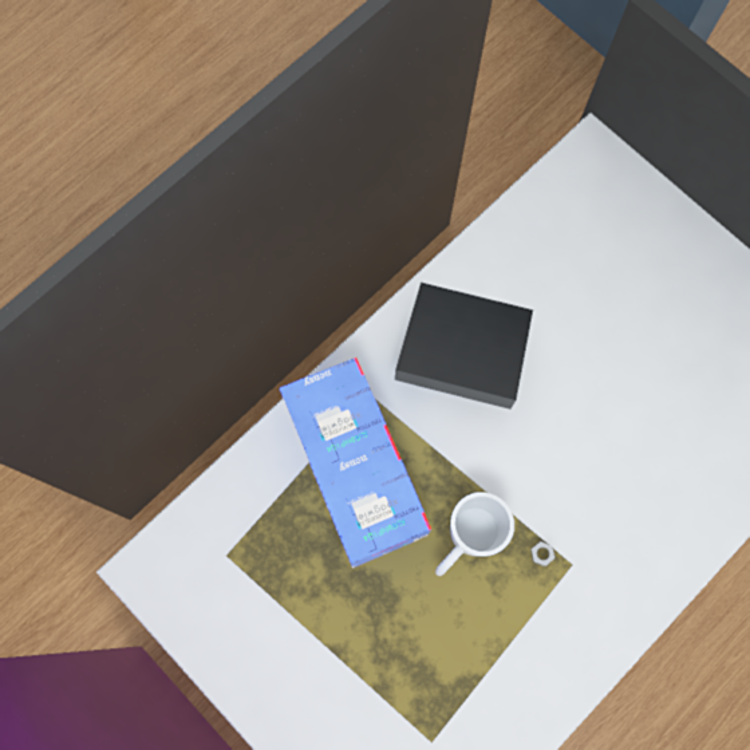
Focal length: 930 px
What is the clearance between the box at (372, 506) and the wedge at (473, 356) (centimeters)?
4.2
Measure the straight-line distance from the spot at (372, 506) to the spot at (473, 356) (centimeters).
24.2
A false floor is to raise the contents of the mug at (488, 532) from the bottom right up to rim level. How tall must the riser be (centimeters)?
7.5
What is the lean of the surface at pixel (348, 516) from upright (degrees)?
90
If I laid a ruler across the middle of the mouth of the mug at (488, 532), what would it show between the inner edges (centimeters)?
6.5
